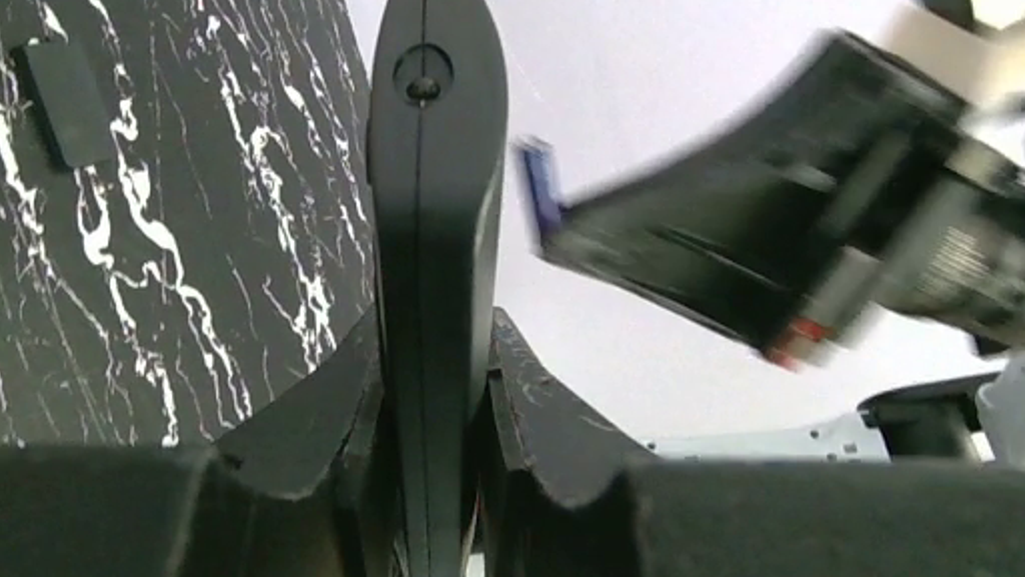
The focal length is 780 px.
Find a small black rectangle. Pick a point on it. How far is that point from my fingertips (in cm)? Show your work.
Where the fingertips would meet: at (437, 323), depth ≈ 14.9 cm
Small black rectangle: at (59, 79), depth ≈ 34.7 cm
Ahead = object depth − fingertip depth = 34.7 − 14.9 = 19.8 cm
Right of the fingertips ≈ -17.2 cm
Down from the fingertips ≈ -8.3 cm
Straight-line distance = √(ahead² + right² + down²) = √(19.8² + (-17.2)² + (-8.3)²) = 27.5 cm
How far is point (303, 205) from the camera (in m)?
0.56
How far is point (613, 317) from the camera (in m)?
0.84
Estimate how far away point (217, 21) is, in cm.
50.4
